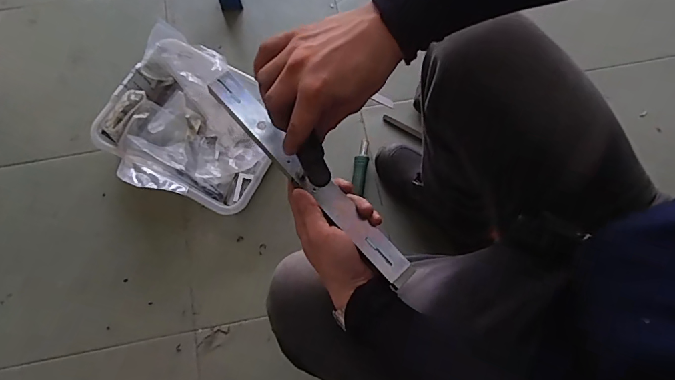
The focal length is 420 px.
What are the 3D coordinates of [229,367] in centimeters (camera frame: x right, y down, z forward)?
(-20.0, 32.9, 77.0)

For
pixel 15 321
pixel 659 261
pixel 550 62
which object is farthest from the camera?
pixel 15 321

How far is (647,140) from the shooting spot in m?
0.941

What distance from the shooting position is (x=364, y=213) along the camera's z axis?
1.469 feet

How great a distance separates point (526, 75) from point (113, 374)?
2.733ft

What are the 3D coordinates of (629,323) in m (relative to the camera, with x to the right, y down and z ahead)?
(0.193, 0.088, 0.274)

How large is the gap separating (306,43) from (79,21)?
90.3 cm

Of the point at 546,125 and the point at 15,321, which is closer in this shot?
the point at 546,125

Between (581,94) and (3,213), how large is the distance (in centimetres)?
104.6

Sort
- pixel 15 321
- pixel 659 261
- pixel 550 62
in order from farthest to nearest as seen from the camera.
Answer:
pixel 15 321 → pixel 550 62 → pixel 659 261

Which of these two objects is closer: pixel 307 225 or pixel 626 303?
pixel 626 303

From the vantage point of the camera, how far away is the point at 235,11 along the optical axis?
1.003 m

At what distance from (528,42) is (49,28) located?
3.514 feet

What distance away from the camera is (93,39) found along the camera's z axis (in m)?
0.983

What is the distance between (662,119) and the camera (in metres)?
0.944

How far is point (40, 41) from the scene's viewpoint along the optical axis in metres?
0.981

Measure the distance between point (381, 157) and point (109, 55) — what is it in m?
0.687

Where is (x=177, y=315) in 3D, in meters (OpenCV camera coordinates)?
(-0.309, 0.242, 0.802)

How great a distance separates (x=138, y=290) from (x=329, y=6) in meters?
0.770

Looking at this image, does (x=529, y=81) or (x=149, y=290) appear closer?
(x=529, y=81)

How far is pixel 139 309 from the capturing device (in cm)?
80.0

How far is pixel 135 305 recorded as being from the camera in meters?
0.801

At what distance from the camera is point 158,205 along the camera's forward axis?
2.803ft
